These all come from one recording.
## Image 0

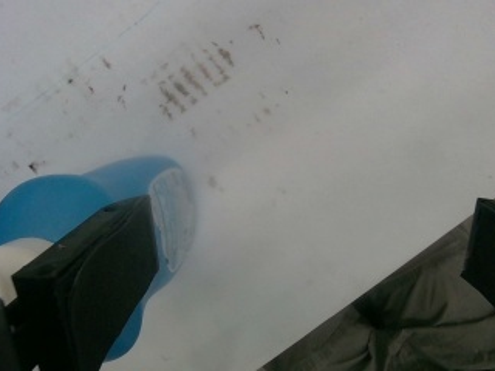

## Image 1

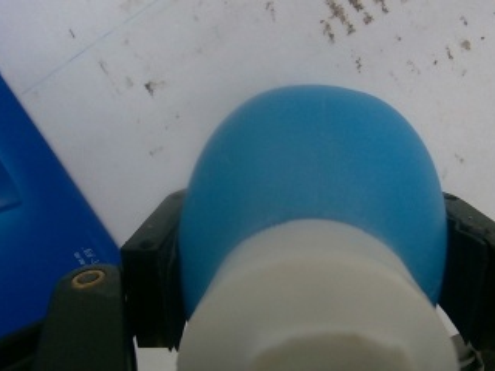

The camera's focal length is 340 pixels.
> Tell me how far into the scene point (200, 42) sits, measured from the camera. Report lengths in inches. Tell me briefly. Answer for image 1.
Approximately 8.3 inches.
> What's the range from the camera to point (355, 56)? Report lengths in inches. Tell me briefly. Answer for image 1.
Depth: 7.8 inches.
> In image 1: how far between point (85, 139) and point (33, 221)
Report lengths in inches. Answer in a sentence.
That's roughly 2.5 inches.
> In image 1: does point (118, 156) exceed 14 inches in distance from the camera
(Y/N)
N
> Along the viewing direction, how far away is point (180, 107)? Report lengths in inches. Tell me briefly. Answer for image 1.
Close to 8.8 inches.
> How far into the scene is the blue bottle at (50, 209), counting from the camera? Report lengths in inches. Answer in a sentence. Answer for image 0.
It's roughly 5.0 inches from the lens.
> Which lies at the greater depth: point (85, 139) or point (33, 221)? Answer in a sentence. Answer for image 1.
I'd go with point (85, 139).
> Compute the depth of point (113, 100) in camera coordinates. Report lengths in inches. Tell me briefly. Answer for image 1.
Maybe 9.0 inches.
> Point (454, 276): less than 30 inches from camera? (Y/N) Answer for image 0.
Y
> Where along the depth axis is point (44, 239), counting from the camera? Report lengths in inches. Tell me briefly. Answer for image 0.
Roughly 4.4 inches from the viewpoint.
